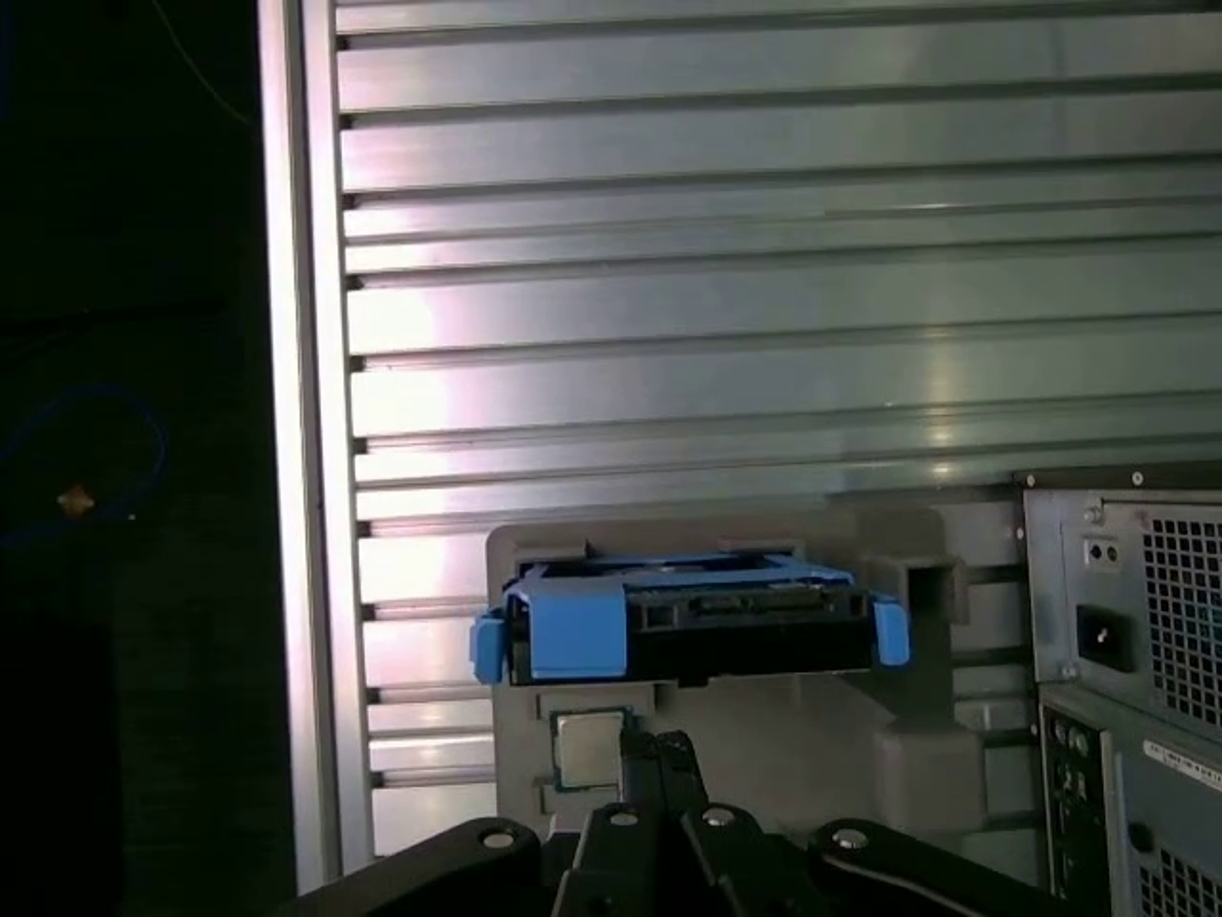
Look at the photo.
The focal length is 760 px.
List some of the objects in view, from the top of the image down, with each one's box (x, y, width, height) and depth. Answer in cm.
blue hard drive caddy: [470, 552, 441, 134], 20.7 cm
metal computer case: [1041, 686, 181, 231], 27.7 cm

